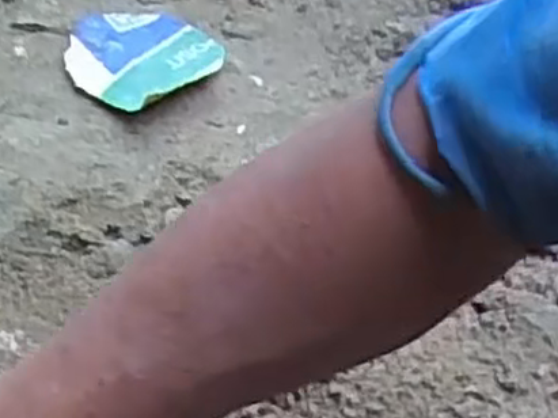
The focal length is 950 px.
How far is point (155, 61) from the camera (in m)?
0.759
